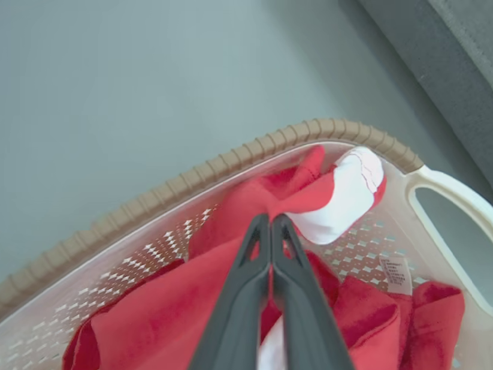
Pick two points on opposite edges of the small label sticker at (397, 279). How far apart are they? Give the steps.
True span ≈ 2.2 cm
Endpoints: (392, 256), (401, 293)
Span in the image = √((401 − 392)² + (293 − 256)²) = 38 px
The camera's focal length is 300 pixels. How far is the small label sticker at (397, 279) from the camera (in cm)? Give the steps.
Distance = focal length × true span / span in the image = 300 × 2.2 / 38 = 17.4 cm
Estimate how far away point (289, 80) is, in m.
0.270
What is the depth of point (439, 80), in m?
0.249
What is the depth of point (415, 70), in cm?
26.3
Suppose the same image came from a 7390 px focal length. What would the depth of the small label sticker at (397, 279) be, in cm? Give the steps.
Distance = focal length × true span / span in the image = 7390 × 2.2 / 38 = 427.8 cm
